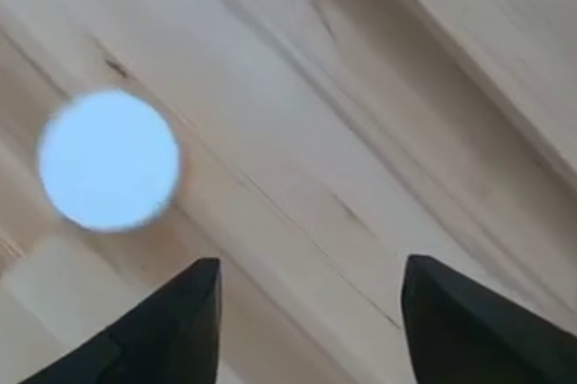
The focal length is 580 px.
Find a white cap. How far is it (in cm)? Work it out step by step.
Pixel: (106, 145)
Edge pixels: (77, 99), (140, 225)
Apparent span = √((140 − 77)² + (225 − 99)²) = 141 px
Real span ≈ 4.6 cm
Distance from the camera = focal length × real span / apparent span = 580 × 4.6 / 141 = 18.9 cm
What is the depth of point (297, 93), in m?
0.255
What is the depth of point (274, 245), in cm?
25.7
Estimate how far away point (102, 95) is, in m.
0.189
